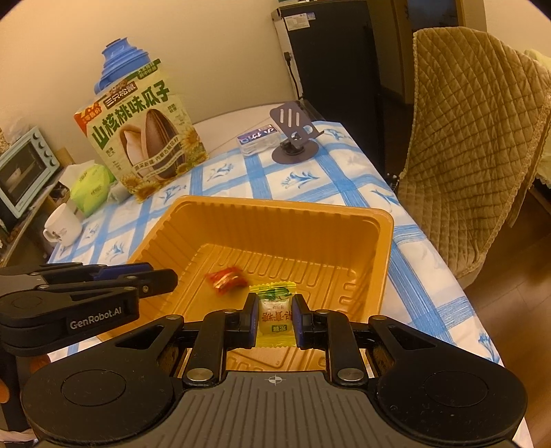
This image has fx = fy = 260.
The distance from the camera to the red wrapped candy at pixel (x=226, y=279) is twenty-eight centimetres.
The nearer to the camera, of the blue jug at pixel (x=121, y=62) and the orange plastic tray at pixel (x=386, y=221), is the orange plastic tray.
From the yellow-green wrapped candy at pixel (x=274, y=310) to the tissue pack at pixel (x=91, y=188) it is sixty-six centimetres.
